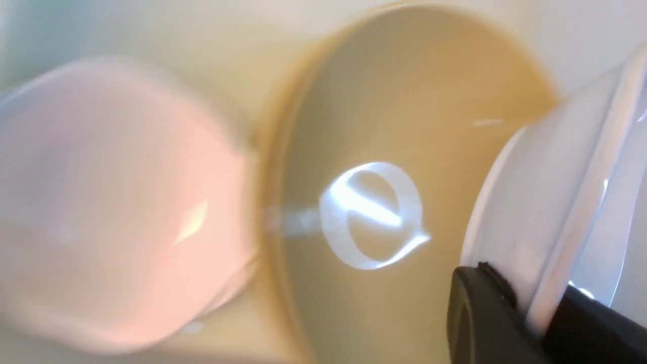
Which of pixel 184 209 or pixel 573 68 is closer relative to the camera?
pixel 184 209

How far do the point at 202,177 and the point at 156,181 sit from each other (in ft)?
0.076

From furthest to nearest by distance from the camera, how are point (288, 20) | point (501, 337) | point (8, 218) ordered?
point (288, 20) > point (8, 218) > point (501, 337)

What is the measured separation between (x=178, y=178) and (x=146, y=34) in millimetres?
86

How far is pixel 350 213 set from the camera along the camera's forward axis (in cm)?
26.2

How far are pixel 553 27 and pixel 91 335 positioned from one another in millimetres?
378

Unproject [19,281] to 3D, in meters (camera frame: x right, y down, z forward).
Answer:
(-0.144, 0.044, 0.215)

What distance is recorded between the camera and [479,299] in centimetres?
10.0

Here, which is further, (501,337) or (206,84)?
(206,84)

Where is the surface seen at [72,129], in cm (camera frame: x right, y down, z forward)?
(-12.3, -2.8, 22.2)

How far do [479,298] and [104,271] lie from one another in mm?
194

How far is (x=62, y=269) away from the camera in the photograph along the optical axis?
223 mm

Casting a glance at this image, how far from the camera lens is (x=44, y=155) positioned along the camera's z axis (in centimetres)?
21.9

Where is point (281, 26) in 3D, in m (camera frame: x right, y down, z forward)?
(-0.028, -0.103, 0.291)

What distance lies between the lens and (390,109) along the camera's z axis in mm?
265

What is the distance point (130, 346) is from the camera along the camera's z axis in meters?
0.226

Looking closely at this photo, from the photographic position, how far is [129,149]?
0.232m

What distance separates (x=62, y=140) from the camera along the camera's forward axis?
0.222m

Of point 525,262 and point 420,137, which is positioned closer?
point 525,262

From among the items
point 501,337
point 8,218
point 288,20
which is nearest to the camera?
point 501,337

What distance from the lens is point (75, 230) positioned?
0.742 ft

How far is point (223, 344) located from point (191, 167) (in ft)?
0.370

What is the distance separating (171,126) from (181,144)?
0.034ft
